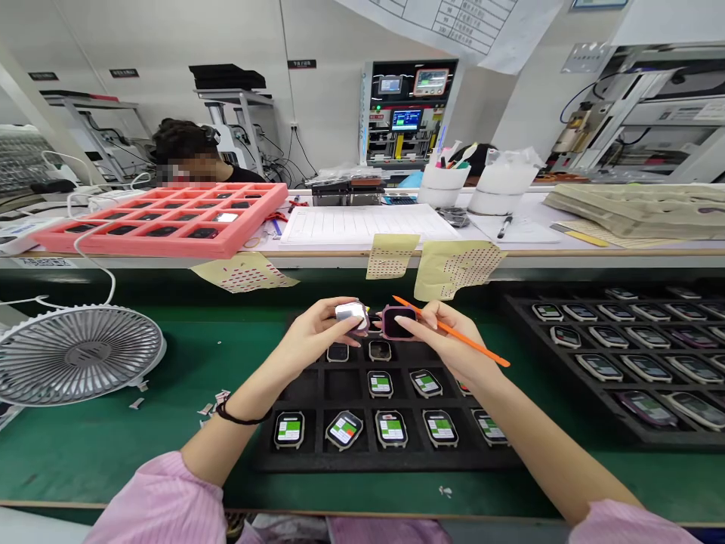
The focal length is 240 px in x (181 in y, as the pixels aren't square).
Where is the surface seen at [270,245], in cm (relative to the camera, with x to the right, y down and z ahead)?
(-14.9, -5.6, 37.2)

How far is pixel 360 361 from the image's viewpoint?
1.385 ft

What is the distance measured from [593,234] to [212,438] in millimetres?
664

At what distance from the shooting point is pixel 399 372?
0.406 meters

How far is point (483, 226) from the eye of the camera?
472mm

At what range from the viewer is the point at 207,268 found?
0.390 meters

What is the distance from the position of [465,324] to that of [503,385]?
80 millimetres

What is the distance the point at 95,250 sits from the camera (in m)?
0.314

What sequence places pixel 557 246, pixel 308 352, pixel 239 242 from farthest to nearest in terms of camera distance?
pixel 557 246 → pixel 239 242 → pixel 308 352

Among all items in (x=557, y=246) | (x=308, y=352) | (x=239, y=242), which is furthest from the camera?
(x=557, y=246)

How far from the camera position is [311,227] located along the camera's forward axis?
430mm

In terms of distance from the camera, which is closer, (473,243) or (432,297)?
(473,243)

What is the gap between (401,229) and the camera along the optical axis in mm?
437

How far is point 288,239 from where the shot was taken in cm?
39.0

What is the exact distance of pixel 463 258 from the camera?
1.325 ft

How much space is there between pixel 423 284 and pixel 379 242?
0.503ft

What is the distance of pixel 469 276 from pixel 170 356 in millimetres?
597

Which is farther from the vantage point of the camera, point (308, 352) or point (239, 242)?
point (239, 242)

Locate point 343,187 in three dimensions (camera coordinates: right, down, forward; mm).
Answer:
(-44, -244, 526)

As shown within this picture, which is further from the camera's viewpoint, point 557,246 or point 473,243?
point 557,246

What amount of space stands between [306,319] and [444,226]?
33.4 centimetres

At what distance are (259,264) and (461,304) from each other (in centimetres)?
47.2

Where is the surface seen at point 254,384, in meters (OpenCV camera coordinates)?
(-0.106, 0.146, 0.223)
